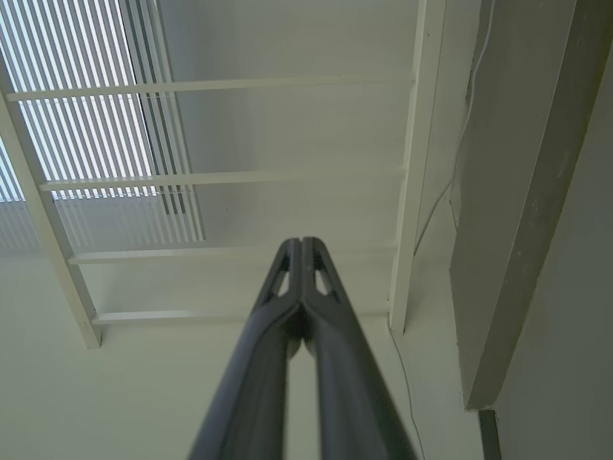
### Which of the surface at (227,81) and the surface at (224,194) is at the front, depth-wise?
the surface at (227,81)

### Where along the depth axis is the surface at (487,317), counting from the camera? A rough figure will do. Write numbers in words.
eighty-three centimetres

### Is the surface at (395,186) at a shallower depth than the surface at (361,8)?
no

### Estimate the real-world distance between the surface at (361,8) and the surface at (227,81). A rough figure will do. Write numbers in words.
thirty-nine centimetres

### Estimate the true distance between the surface at (445,440) and the surface at (224,194). A rough figure will do. Write numbers in words.
eighty-seven centimetres

### Which object, the surface at (445,440) or the surface at (15,170), has more distance to the camera?
the surface at (445,440)

### Measure the surface at (395,186) to the surface at (15,170), straight line. A rough figure will do. Write numbers in words.
ninety-two centimetres

